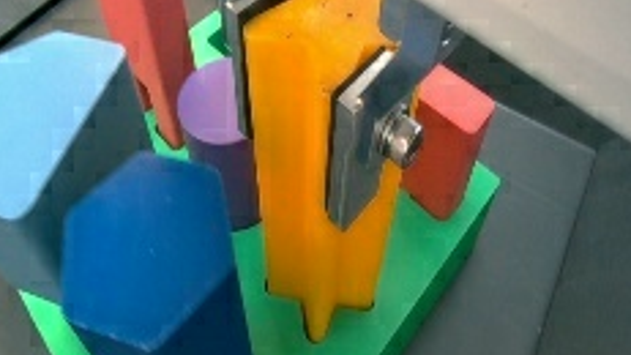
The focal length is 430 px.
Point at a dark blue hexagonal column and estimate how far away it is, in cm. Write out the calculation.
Location: (178, 312)
Opposite edges: (81, 336), (242, 307)
Size in the image = √((242 − 81)² + (336 − 307)²) = 164 px
Actual size ≈ 4.2 cm
Distance from the camera = focal length × actual size ÷ size in the image = 430 × 4.2 ÷ 164 = 11.0 cm
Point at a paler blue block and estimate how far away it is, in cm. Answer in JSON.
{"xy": [39, 121], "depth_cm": 14.1}
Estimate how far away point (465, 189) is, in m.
0.24
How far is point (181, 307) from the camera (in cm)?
10.4
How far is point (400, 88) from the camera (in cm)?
11.7
